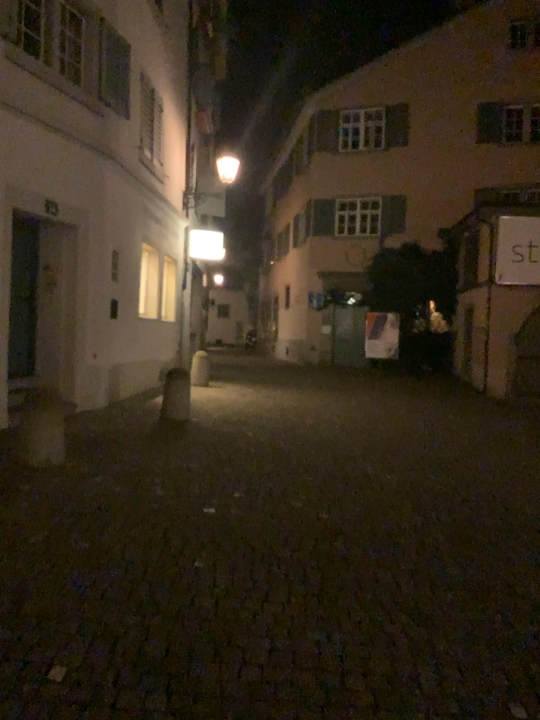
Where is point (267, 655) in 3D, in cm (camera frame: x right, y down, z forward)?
(-1, 132, 263)

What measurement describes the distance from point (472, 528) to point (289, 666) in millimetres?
2338

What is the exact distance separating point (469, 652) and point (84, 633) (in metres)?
1.75

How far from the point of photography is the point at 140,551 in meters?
3.59

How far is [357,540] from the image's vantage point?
13.4 ft

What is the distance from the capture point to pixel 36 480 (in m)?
4.68

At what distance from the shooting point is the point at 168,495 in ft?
15.2

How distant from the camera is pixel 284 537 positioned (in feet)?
13.2

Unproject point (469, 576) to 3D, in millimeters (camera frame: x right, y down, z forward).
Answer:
(1198, 1340, 3615)

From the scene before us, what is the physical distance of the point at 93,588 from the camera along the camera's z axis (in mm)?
3098

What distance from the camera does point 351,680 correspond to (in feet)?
8.19

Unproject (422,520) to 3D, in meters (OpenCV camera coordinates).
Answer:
(1.15, 1.27, 4.55)

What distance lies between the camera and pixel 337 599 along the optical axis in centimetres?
320

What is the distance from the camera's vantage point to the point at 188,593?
313 centimetres
